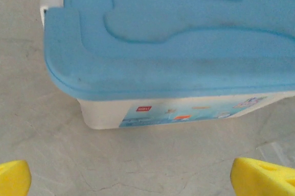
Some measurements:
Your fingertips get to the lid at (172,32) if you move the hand 0.036 meters to the right, 0.046 meters up and 0.102 meters forward.
